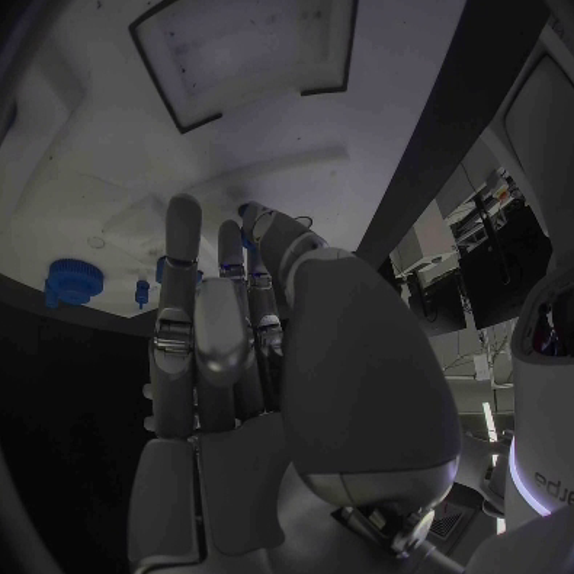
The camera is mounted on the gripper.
1. What's the depth of the spot at column 430, row 115 in this frame?
about 8.9 cm
2. How far does the camera sit from the spot at column 398, row 236?
about 26.0 cm
3. i need the depth for the spot at column 241, row 163
about 10.5 cm
4. Tell me the distance from the viewpoint to the spot at column 374, row 137.
about 10.3 cm
5. which one is more distant the spot at column 416, row 305 or the spot at column 417, row 244
the spot at column 416, row 305
